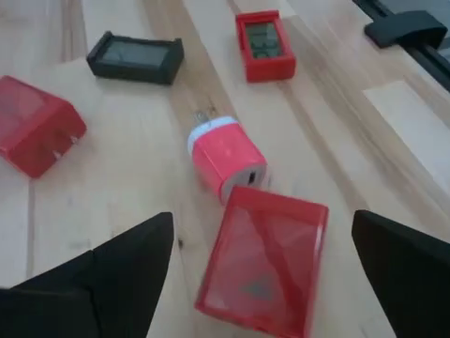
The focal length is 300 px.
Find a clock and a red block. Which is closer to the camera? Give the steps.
Clock: pixel (266, 51), depth ≈ 22.0 cm
Red block: pixel (24, 121), depth ≈ 17.4 cm
Depths: 17.4 < 22.0
Answer: red block
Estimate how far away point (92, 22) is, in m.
0.275
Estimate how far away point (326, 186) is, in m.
0.175
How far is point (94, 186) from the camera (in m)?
0.181
